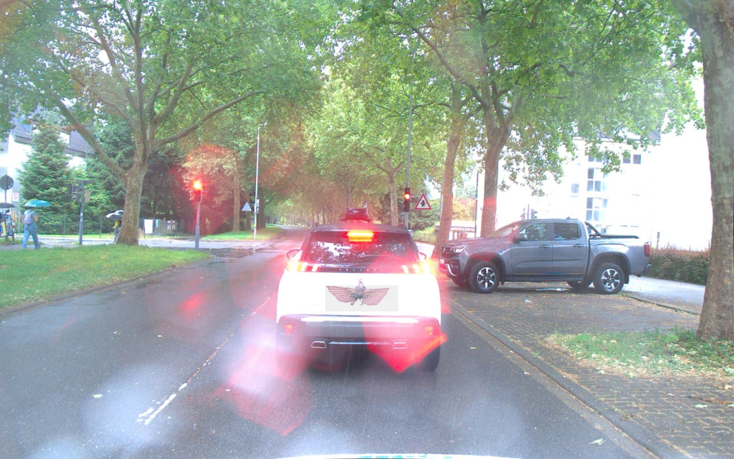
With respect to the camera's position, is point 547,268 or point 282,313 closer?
point 282,313

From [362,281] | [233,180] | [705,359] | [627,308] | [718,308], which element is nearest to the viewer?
[362,281]

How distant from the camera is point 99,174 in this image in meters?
54.3

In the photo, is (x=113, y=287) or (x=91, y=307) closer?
(x=91, y=307)

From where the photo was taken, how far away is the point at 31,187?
47515mm

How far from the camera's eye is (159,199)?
70162mm

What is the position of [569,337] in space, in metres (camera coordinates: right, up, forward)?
(2.73, -1.48, 8.57)

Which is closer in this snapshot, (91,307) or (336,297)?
(336,297)

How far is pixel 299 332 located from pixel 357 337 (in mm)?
576

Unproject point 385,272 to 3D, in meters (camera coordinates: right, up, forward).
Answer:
(0.12, -0.45, 6.15)

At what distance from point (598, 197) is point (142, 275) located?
47289 millimetres

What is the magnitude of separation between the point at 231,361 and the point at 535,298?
9.51m

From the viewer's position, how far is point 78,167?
58.7 metres

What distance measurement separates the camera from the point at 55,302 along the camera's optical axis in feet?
37.0

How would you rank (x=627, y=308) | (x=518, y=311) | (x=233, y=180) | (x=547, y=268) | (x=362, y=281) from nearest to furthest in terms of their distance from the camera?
(x=362, y=281)
(x=518, y=311)
(x=627, y=308)
(x=547, y=268)
(x=233, y=180)

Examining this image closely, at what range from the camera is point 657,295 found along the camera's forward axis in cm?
1479

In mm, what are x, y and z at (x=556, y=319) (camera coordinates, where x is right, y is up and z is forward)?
(3149, -1543, 10624)

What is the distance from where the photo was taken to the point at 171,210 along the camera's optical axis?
6600 cm

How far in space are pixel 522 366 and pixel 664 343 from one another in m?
2.44

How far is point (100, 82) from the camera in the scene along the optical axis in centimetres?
3018

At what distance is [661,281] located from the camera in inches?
752

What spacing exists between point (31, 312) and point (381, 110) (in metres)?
26.3

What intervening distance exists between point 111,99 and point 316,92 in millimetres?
11896
